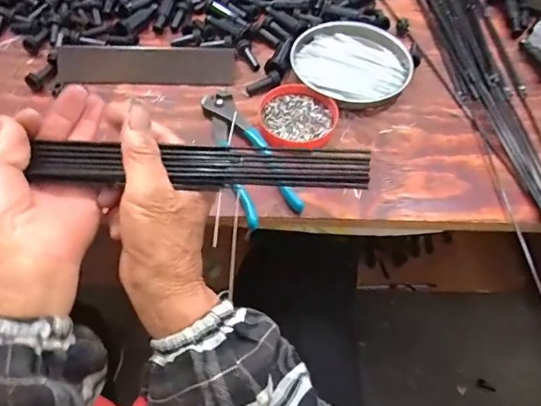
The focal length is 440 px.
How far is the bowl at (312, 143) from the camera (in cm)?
45.4
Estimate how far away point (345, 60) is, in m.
0.496
